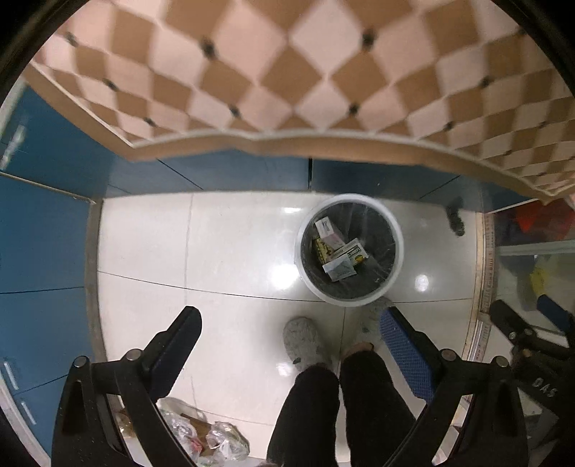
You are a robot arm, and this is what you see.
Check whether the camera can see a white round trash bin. yes
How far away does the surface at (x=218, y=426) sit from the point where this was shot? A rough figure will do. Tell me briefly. Close to 70cm.
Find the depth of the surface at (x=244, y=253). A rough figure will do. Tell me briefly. 76cm.
